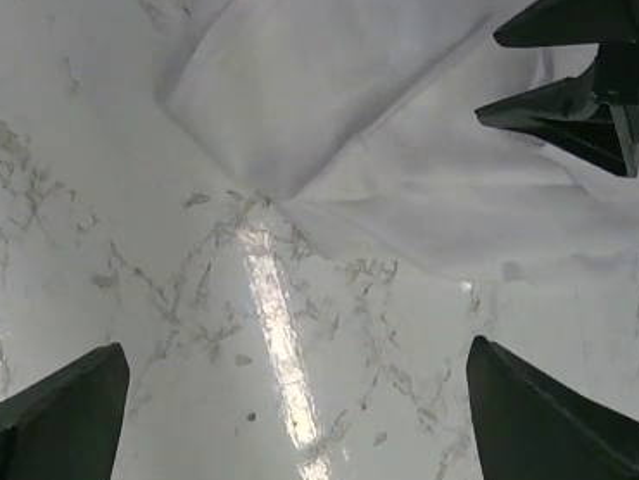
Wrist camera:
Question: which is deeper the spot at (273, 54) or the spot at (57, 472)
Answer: The spot at (273, 54).

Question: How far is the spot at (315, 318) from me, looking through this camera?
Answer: 0.389 metres.

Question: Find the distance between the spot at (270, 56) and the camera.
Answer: 0.363 metres.

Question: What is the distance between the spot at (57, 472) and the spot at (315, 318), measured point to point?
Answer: 0.286 metres.

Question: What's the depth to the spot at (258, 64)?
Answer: 0.360 metres.

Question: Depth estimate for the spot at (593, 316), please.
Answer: 0.477 metres.

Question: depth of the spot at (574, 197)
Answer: 0.436 metres.

